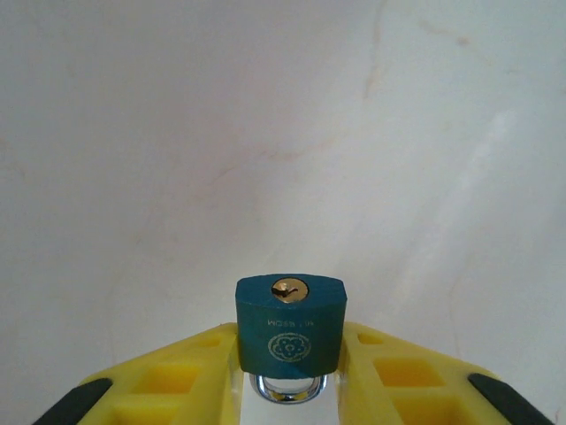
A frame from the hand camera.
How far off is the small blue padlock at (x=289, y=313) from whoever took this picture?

~2.9in

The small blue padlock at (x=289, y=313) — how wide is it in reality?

~0.9in

